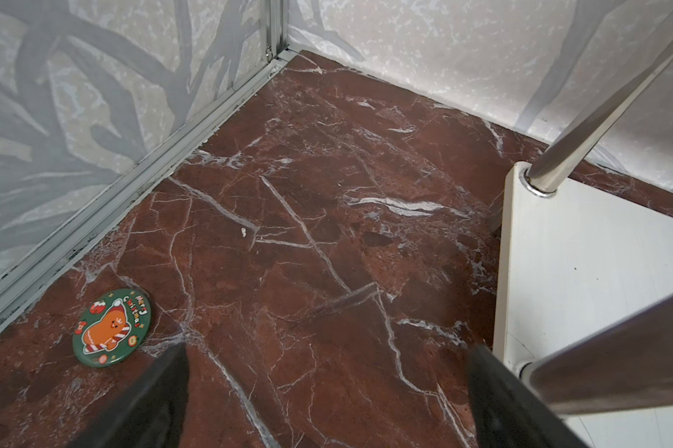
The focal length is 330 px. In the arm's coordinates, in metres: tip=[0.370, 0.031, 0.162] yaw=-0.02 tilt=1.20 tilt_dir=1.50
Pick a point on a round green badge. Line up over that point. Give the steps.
Round green badge: at (111, 328)
Where the gripper would land: (295, 439)
Offset right in the image ≈ -0.132 m
Offset up in the image ≈ 0.056 m
Image right, in the arm's axes = (cos(yaw), sin(yaw)) = (cos(-0.02), sin(-0.02)) = (1.000, -0.020)
Image up, in the arm's axes = (-sin(yaw), cos(yaw)) = (0.020, 1.000)
Move = offset right · image right + offset up · image up = -0.132 · (1.000, -0.020) + 0.056 · (0.020, 1.000) = (-0.131, 0.059) m
New position = tip + move = (0.370, 0.031) + (-0.131, 0.059) = (0.239, 0.090) m
Length of the move = √((-0.131)² + 0.059²) = 0.144 m
Lined up already (within 0.02 m)? 0.144 ≥ 0.02, so no
